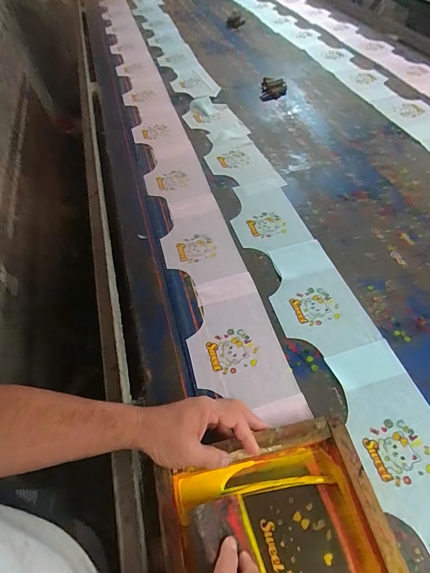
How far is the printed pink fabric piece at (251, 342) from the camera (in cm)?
54.4
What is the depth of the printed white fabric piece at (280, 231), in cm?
71.1
